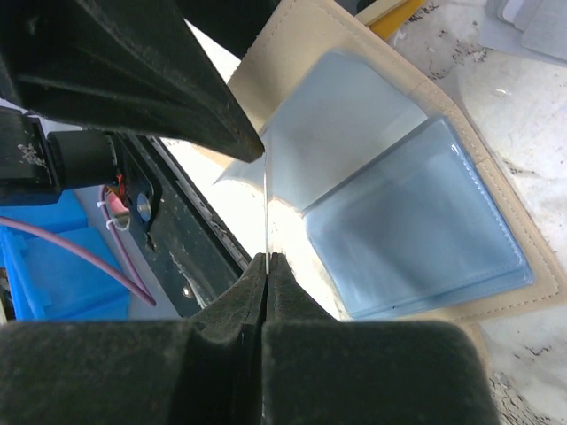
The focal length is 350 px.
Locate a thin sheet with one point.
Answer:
[266, 204]

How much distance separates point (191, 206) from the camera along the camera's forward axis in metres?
0.323

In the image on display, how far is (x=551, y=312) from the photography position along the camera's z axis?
13.0cm

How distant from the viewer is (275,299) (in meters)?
0.092

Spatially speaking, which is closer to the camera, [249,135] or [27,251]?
[249,135]

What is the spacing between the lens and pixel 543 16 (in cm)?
10.9

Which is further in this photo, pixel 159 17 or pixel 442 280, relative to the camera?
pixel 442 280

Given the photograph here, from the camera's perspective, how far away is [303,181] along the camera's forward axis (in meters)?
0.181

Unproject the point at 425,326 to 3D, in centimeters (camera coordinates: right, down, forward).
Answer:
(1.4, 1.1, 3.4)

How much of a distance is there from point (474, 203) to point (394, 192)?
33 millimetres

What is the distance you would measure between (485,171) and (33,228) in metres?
0.360

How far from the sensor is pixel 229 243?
28.8 cm

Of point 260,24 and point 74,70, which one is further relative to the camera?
point 260,24

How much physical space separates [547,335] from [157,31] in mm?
167

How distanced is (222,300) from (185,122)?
6.4 cm

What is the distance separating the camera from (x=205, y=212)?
12.07 inches

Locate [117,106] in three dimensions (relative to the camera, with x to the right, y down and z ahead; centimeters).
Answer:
(-5.6, -3.6, 11.4)

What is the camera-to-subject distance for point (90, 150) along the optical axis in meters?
0.365
